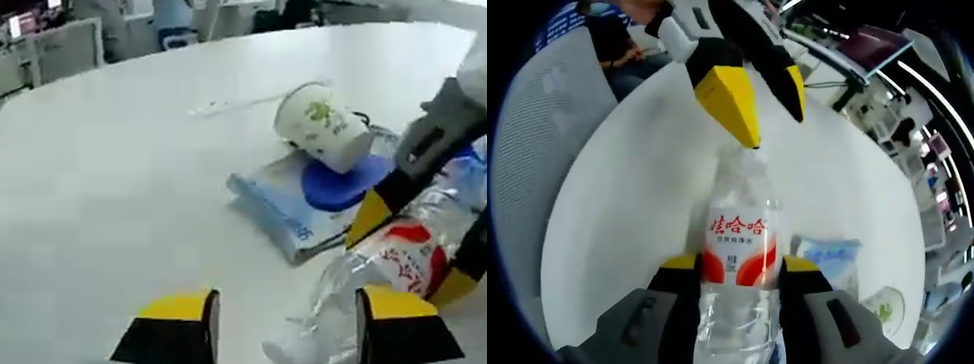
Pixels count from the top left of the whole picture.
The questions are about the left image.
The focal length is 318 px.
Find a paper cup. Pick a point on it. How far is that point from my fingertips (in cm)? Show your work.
Where the fingertips would meet: at (271, 281), depth ≈ 12.4 cm
Paper cup: at (321, 127), depth ≈ 28.9 cm
Ahead = object depth − fingertip depth = 28.9 − 12.4 = 16.5 cm
Right of the fingertips ≈ 4.4 cm
Down from the fingertips ≈ -8.0 cm
Total distance = √(ahead² + right² + down²) = √(16.5² + 4.4² + (-8.0)²) = 18.9 cm
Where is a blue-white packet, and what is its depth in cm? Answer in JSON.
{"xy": [284, 212], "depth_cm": 27.3}
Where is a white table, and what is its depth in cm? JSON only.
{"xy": [97, 194], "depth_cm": 30.8}
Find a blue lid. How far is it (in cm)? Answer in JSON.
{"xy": [344, 187], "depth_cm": 29.6}
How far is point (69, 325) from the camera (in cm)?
17.1
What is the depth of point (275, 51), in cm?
84.5
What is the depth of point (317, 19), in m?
2.783
